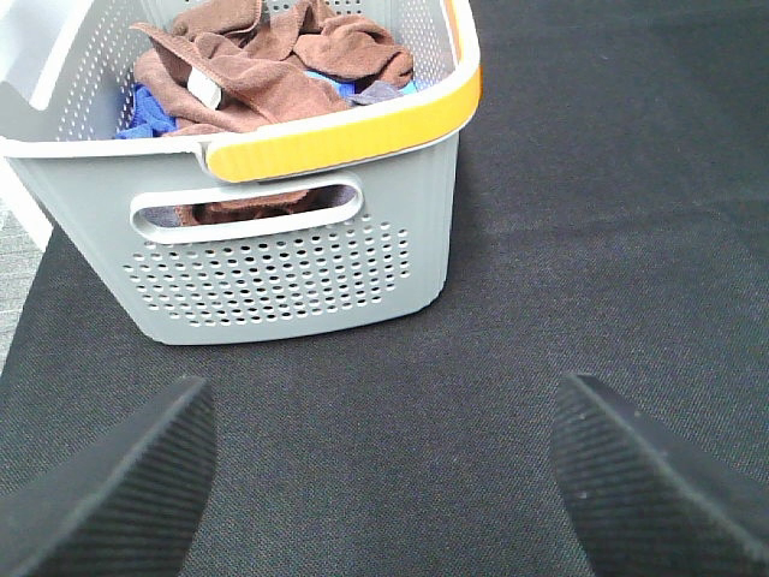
Along the direction of approach, how far does the blue cloth @ (144, 108) lie ahead of the tips, in cm?
40 cm
Should the gripper go up or down in the onboard camera view so it's aimed squarely at the reddish-brown towel @ (258, 66)?
up
Hey, is the grey perforated basket @ (288, 259) within 32 cm of your fingertips right now? Reply YES or NO.
YES
How much lateral travel brings the tool tip in line with the blue cloth @ (144, 108), in cm?
left: 19 cm
